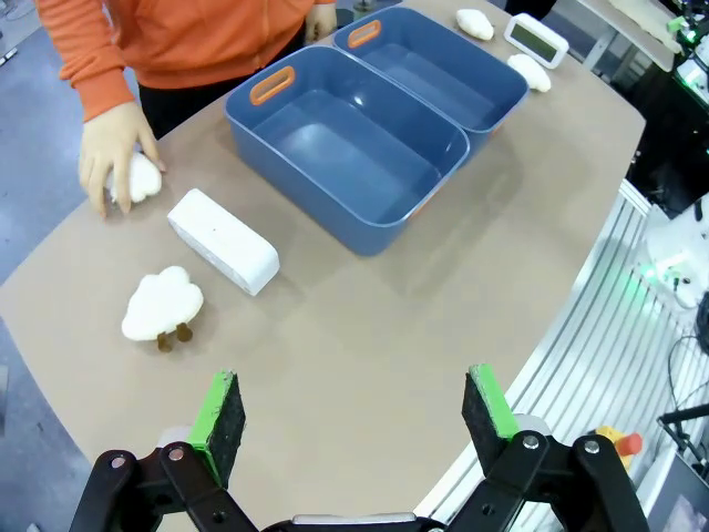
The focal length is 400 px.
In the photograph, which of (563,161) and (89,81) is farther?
(563,161)

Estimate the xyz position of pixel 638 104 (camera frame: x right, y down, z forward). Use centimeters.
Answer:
(143.3, -84.3, 153.8)

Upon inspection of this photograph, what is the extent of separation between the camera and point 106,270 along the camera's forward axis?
45.6 cm

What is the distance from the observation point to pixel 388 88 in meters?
0.517

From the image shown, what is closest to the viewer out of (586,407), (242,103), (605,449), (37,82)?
(605,449)

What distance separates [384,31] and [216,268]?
0.502 meters

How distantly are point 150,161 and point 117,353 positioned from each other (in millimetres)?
251

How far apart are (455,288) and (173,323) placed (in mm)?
348

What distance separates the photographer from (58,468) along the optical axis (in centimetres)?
100.1

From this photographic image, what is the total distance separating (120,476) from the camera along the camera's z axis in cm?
7.9

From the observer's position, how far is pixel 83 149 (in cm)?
42.7

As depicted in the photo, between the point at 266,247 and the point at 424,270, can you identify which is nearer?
the point at 266,247

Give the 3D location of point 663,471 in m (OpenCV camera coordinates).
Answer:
(0.571, 0.369, 0.516)

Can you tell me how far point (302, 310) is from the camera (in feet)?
1.550

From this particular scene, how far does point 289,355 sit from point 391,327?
12.5 cm

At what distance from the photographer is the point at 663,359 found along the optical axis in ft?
2.191

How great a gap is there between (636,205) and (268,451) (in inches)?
37.90

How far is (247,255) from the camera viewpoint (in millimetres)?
412

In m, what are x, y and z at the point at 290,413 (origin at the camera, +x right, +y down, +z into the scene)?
(-0.071, 0.158, 0.427)

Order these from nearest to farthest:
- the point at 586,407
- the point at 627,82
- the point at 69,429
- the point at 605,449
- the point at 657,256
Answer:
the point at 605,449, the point at 69,429, the point at 586,407, the point at 657,256, the point at 627,82

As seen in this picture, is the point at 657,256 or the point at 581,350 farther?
the point at 657,256

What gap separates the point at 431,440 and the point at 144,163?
498 millimetres

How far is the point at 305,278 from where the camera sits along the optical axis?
0.488 metres
